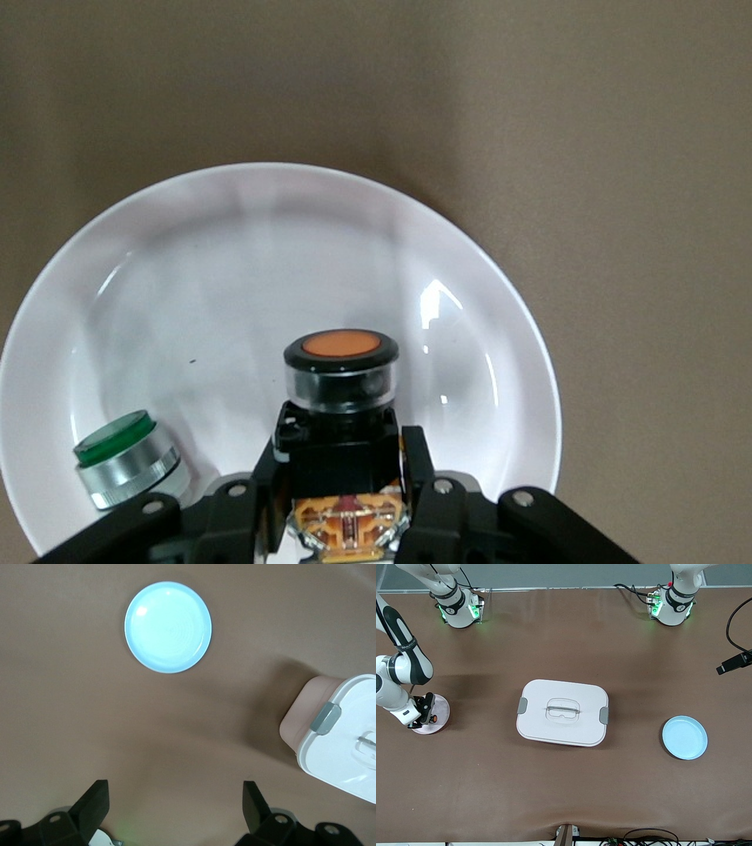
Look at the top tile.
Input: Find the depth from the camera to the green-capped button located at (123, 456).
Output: I'd say 0.138 m.
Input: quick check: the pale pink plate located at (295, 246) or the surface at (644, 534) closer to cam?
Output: That's the pale pink plate located at (295, 246).
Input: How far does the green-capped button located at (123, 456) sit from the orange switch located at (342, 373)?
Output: 0.076 m
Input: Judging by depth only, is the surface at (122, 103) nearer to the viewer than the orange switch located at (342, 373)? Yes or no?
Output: No
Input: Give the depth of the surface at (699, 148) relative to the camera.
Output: Around 0.150 m.
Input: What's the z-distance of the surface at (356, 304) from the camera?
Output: Maybe 0.156 m.
